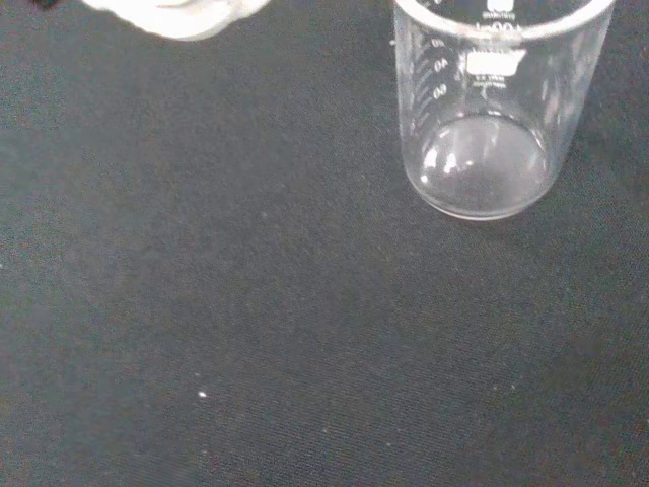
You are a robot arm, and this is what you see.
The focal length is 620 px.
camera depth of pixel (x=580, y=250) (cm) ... 19.3
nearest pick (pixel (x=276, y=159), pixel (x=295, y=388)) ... pixel (x=295, y=388)
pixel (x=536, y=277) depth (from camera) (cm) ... 19.0
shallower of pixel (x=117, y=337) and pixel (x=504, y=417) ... pixel (x=504, y=417)
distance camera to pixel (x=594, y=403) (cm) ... 17.0
